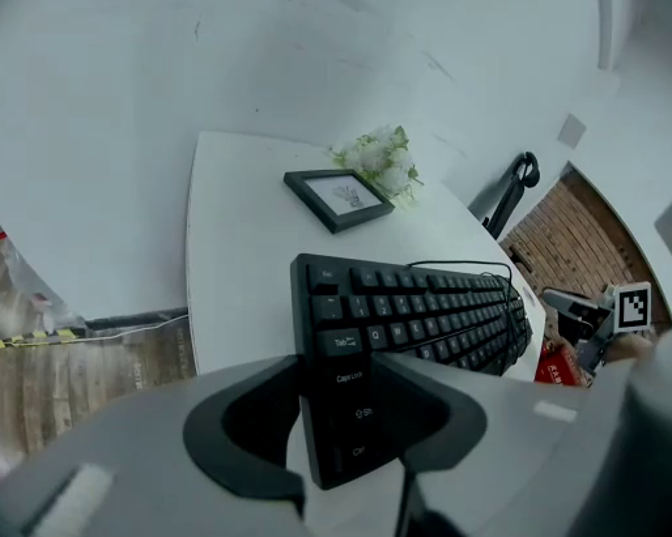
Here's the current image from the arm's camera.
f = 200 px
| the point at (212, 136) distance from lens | 261mm |
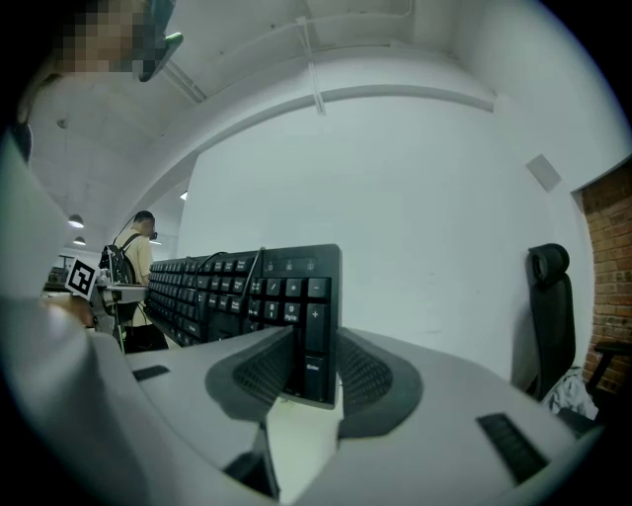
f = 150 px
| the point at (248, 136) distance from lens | 758mm |
